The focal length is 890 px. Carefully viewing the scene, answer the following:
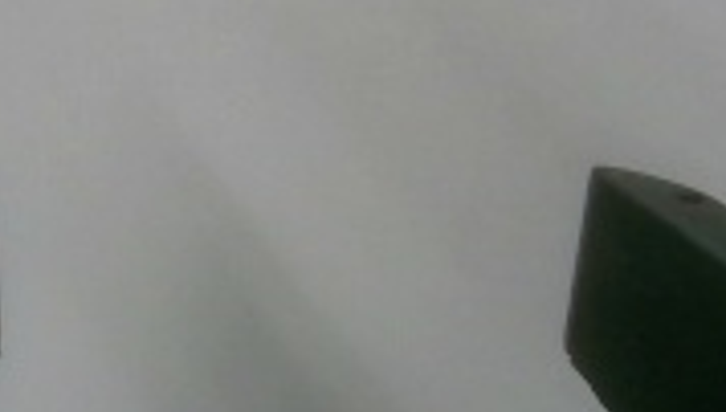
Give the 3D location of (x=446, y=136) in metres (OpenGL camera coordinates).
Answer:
(0.016, 0.014, -0.183)

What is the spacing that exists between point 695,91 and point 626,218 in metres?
0.10

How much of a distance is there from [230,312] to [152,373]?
0.70 inches

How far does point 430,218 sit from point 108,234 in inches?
2.44

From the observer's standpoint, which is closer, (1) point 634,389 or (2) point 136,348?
(1) point 634,389

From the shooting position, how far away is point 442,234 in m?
0.17

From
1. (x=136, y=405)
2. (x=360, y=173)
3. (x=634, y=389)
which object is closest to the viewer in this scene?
(x=634, y=389)

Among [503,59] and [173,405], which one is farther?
[503,59]

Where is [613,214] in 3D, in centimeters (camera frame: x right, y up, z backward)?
(2.7, -0.1, -10.6)

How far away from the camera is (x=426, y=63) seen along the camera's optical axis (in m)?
0.19

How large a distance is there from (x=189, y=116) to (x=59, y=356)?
54mm

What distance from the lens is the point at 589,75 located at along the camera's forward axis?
193 millimetres

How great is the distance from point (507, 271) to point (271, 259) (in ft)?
0.14

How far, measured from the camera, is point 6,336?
0.15 metres

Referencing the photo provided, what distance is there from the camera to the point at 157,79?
0.18 metres

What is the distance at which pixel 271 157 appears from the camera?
17.6 centimetres

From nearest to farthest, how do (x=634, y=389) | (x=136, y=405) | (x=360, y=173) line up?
(x=634, y=389)
(x=136, y=405)
(x=360, y=173)

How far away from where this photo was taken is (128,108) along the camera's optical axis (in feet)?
0.57

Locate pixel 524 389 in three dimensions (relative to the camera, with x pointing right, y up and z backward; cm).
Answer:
(2.8, -3.2, -16.7)

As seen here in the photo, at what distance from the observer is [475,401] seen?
0.542 ft

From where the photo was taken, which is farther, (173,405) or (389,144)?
(389,144)

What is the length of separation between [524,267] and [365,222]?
3.1cm

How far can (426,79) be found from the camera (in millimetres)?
187
